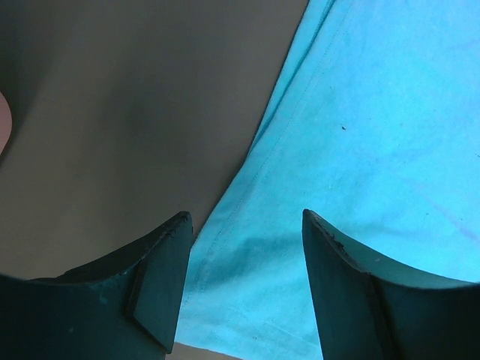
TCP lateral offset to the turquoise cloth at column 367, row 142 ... 0.076 metres right
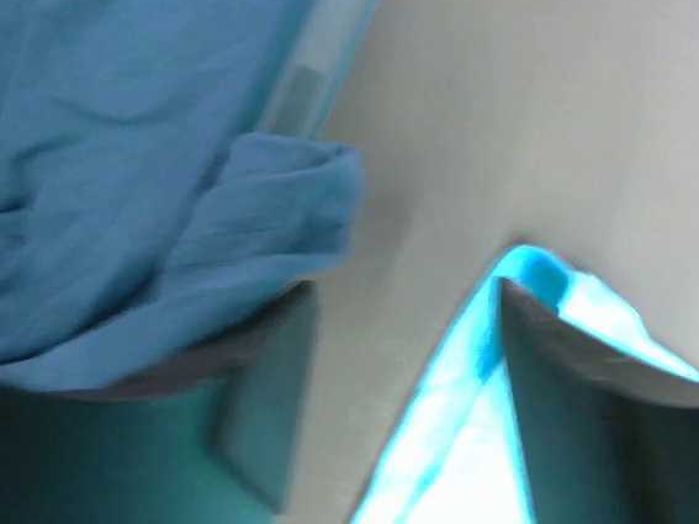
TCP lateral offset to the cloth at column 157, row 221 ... 0.063 metres left
